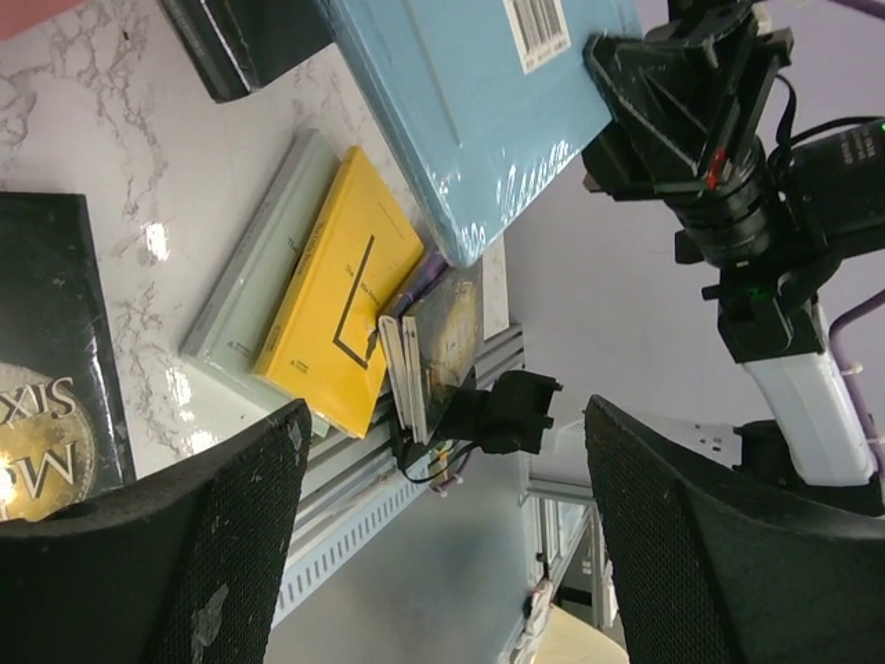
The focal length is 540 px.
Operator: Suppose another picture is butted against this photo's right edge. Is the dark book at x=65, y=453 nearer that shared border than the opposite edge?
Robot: No.
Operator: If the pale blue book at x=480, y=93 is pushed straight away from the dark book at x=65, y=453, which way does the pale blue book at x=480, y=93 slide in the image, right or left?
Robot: Right.
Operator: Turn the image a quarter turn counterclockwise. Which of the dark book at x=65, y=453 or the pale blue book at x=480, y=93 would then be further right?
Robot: The dark book.
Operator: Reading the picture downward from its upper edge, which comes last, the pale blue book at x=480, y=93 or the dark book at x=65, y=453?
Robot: The dark book.
